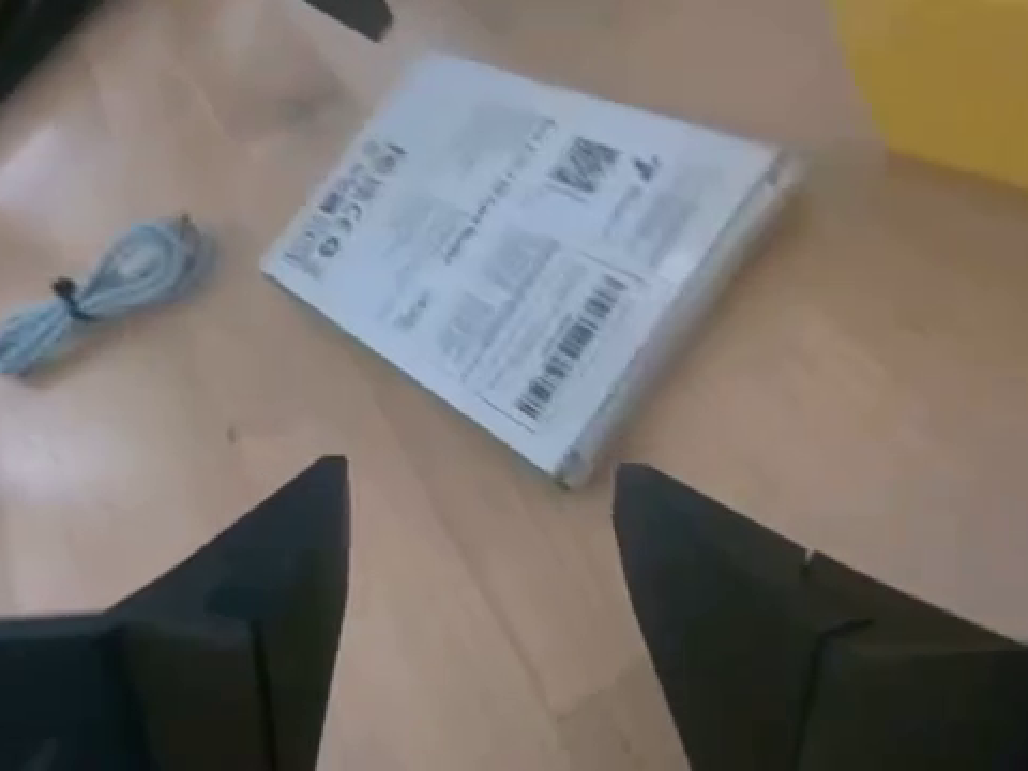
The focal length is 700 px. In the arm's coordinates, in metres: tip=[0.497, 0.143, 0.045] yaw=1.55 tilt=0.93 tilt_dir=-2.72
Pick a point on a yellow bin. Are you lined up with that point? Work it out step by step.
Yellow bin: at (992, 76)
Spot straight below the gripper: (599, 560)
Error right in the image ≈ 0.081 m
Error up in the image ≈ 0.062 m
Image right, in the arm's axes = (cos(yaw), sin(yaw)) = (cos(1.55), sin(1.55)) = (0.021, 1.000)
Image up, in the arm's axes = (-sin(yaw), cos(yaw)) = (-1.000, 0.021)
Move = error right × image right + error up × image up = 0.081 × (0.021, 1.000) + 0.062 × (-1.000, 0.021) = (-0.060, 0.082) m
Goal = tip + move = (0.497, 0.143) + (-0.060, 0.082) = (0.437, 0.225) m
Distance to move = √((-0.060)² + 0.082²) = 0.102 m
Lined up (within 0.02 m)? 0.102 ≥ 0.02, so no
